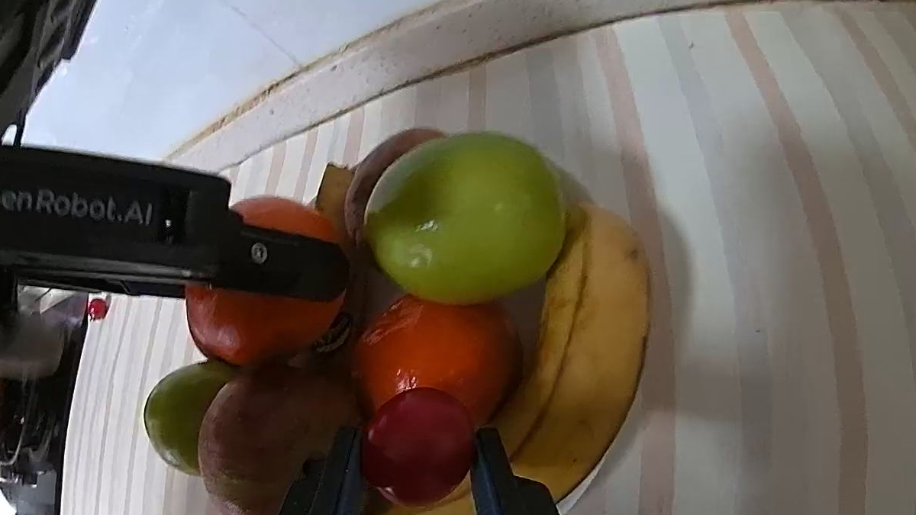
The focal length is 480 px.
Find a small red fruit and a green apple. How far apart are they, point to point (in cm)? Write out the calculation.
Small red fruit: pixel (417, 456), depth ~ 10.9 cm
Green apple: pixel (469, 216), depth ~ 12.6 cm
Difference in the image plane ~ 6.2 cm
Depth difference = 12.6 - 10.9 = 1.7 cm
Total distance = sqrt(difference in the image plane**2 + depth difference**2) = sqrt(6.2**2 + 1.7**2) = 6.4 cm
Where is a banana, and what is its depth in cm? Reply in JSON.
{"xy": [595, 353], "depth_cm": 12.8}
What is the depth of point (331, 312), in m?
0.168
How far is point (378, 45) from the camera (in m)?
0.270
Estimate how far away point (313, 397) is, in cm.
14.9
